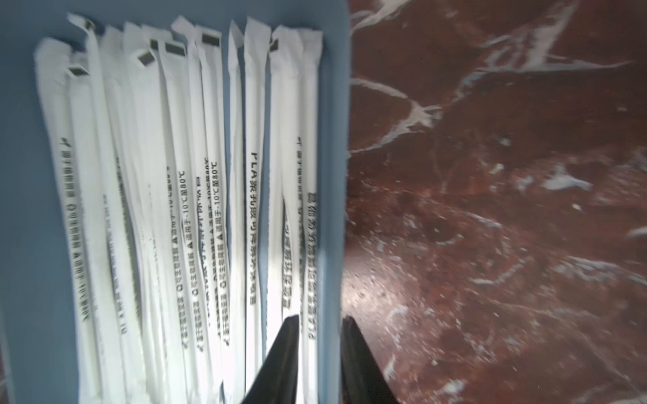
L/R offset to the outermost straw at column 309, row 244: left by 0.7 centimeters
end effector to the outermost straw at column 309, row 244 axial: 5.7 centimeters
